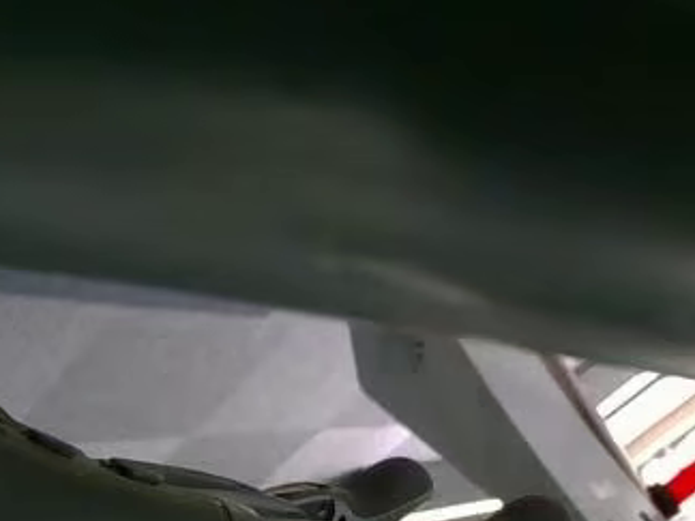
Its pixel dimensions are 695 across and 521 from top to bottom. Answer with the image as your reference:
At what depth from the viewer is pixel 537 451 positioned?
1.206m

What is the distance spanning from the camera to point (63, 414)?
6.640 ft

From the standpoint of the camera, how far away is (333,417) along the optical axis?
104.09 inches

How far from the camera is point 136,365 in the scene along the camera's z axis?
1988 millimetres

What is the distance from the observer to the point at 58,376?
1907 millimetres

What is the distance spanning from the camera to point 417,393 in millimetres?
1334

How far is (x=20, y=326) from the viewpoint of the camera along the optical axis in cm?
174.0

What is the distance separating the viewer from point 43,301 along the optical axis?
1714 mm

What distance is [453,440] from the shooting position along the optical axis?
1286mm
